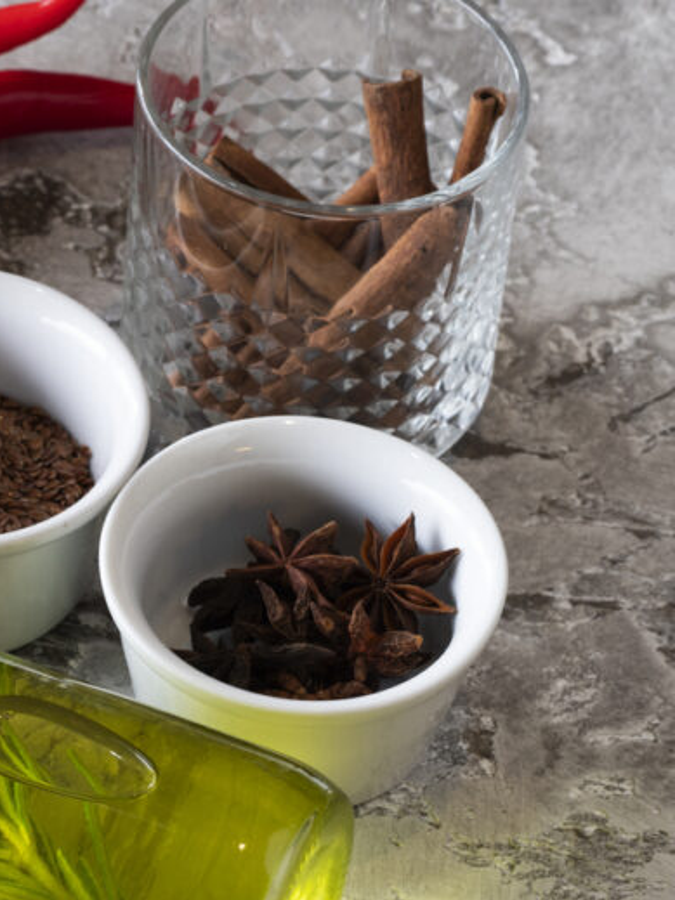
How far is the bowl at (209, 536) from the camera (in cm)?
97.1
